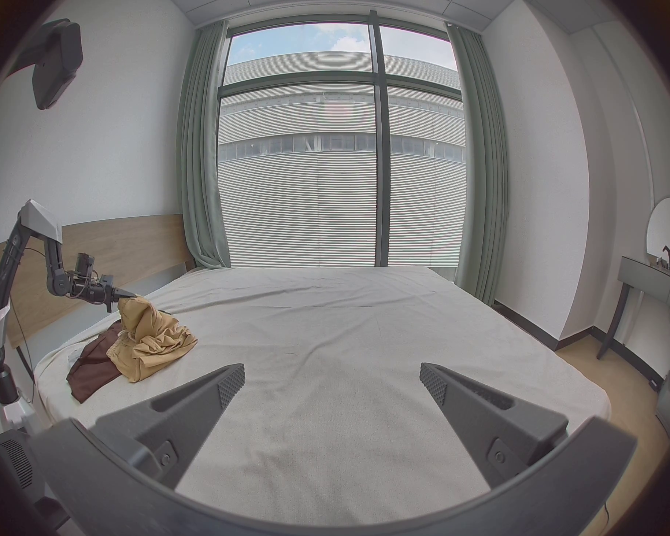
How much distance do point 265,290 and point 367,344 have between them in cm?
66.4

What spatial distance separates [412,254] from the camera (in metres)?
1.515

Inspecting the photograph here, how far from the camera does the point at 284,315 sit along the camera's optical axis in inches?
29.05

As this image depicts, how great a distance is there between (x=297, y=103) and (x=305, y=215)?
99.1 cm

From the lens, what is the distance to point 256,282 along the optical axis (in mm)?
1118

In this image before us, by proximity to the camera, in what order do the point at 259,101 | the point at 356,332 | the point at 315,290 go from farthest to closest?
1. the point at 259,101
2. the point at 315,290
3. the point at 356,332

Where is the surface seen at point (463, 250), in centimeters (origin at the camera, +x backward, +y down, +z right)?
(-140.3, -15.0, 107.6)

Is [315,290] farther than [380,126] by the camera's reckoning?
No

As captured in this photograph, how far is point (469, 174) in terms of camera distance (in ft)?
4.093

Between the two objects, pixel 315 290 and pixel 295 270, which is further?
pixel 295 270

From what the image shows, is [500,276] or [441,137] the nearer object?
[441,137]

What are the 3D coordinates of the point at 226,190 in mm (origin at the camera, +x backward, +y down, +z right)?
(-1388, -649, -904)

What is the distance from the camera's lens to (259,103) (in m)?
1.244

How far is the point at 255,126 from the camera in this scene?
4.220 ft

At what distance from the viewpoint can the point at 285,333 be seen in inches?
24.53

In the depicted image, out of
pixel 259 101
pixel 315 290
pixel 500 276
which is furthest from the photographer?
pixel 500 276

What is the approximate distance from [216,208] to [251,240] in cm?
39.1

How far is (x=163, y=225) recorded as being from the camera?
107.0 cm

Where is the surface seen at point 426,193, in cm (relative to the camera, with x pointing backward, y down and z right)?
(-139.2, -60.2, 74.2)

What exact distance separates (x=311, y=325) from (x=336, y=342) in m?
0.137

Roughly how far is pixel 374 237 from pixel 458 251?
2.533 ft

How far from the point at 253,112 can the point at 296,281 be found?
58.36 inches

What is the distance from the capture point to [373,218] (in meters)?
1.538
